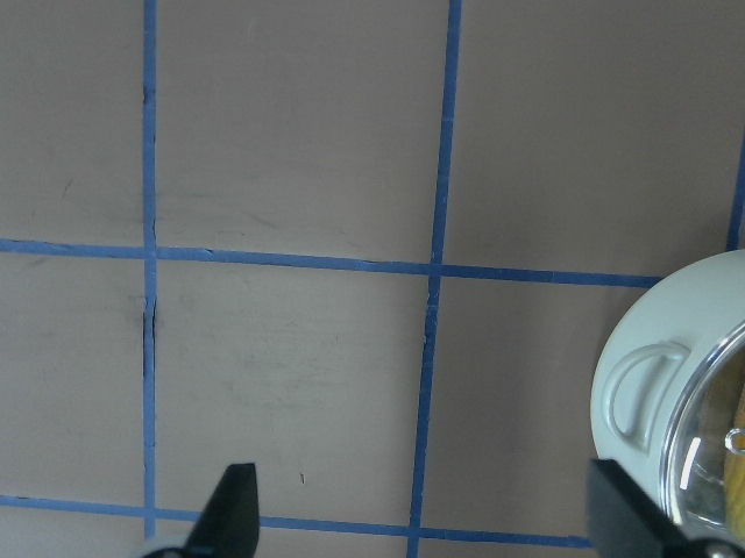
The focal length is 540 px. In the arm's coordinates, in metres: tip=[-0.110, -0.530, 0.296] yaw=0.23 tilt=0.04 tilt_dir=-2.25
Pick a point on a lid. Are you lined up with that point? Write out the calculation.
Lid: pixel (715, 508)
Going straight down, the gripper lands at: (402, 302)
Error right in the picture ~ 0.213 m
Error up in the picture ~ -0.129 m
Picture right, in the arm's axes = (cos(yaw), sin(yaw)) = (cos(0.23), sin(0.23)) = (0.974, 0.228)
Picture up, in the arm's axes = (-sin(yaw), cos(yaw)) = (-0.228, 0.974)
Move = error right * picture right + error up * picture up = 0.213 * (0.974, 0.228) + (-0.129) * (-0.228, 0.974) = (0.237, -0.077) m
Target = tip + move = (-0.110, -0.530) + (0.237, -0.077) = (0.127, -0.607) m
Length of the move = sqrt(0.237**2 + (-0.077)**2) = 0.249 m
Lined up (within 0.02 m)? 0.249 >= 0.02, so no
